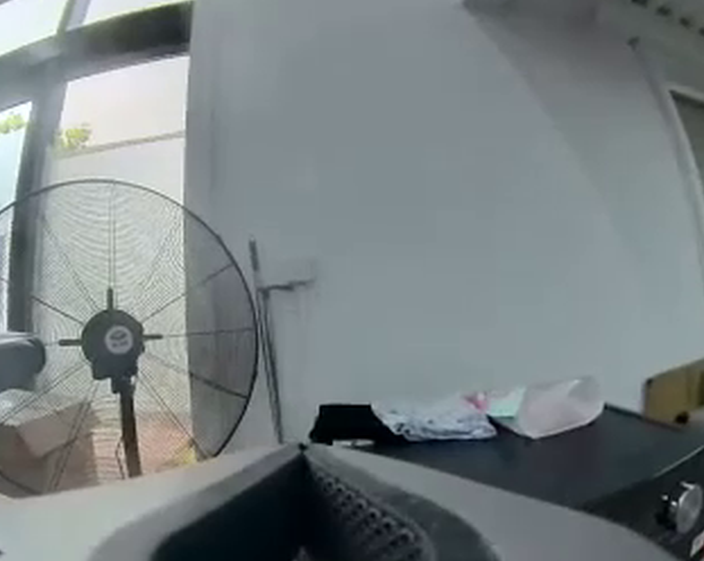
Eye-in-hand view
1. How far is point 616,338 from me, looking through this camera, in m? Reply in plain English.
Depth: 1.203 metres.
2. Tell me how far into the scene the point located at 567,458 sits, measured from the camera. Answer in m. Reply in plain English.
Approximately 0.425 metres.
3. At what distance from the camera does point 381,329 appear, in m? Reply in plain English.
The camera is 1.080 metres from point 381,329.
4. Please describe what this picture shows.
The picture shows a room with a pale wall, a large round fan in front of a window, and a dark surface on which a few crumpled items are lying.
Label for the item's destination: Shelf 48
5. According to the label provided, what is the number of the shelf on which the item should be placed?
The item should be placed on shelf 48.
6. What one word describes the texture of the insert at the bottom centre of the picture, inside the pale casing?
Bumpy
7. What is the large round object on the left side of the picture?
A large fan
